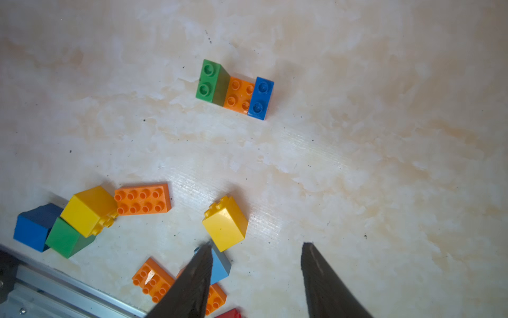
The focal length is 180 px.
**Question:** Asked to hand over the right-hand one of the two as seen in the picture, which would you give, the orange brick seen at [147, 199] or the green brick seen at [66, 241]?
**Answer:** the orange brick

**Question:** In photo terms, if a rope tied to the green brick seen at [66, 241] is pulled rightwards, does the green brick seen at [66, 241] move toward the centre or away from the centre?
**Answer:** toward the centre

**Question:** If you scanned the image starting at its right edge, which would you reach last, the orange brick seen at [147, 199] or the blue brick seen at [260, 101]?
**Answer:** the orange brick

